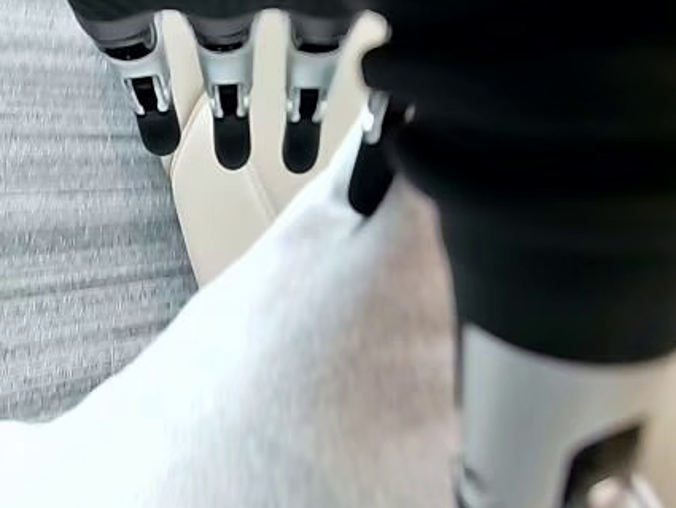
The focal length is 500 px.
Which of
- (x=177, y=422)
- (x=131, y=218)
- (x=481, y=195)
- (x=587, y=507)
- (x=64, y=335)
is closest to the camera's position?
(x=481, y=195)

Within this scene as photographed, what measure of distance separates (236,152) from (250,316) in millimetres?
58

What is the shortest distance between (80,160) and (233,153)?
1.526ft

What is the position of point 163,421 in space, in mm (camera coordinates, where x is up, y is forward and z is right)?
(-51, 150, -54)

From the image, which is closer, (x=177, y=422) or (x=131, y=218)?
(x=177, y=422)

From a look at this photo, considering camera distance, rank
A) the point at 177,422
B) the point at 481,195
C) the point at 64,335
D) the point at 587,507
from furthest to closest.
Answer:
1. the point at 64,335
2. the point at 177,422
3. the point at 587,507
4. the point at 481,195

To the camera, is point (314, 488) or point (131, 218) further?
point (131, 218)

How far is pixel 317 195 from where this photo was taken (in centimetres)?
13.8

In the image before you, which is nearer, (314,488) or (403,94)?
(403,94)

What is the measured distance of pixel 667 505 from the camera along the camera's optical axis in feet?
0.48

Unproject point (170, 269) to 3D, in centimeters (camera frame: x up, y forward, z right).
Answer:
(-1.7, 52.5, -18.1)

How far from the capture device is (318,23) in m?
0.09

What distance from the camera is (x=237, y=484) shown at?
0.13 meters

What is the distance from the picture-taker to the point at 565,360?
61 millimetres

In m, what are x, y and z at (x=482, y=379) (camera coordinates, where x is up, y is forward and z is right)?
(-0.018, 0.074, 0.021)

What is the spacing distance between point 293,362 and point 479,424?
0.226 ft

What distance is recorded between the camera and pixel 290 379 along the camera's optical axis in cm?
13.8

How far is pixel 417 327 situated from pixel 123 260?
0.45 m

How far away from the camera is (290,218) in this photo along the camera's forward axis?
0.14 metres

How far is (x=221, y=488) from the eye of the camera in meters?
0.13

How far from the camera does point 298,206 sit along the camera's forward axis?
141 millimetres

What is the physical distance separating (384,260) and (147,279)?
1.434ft
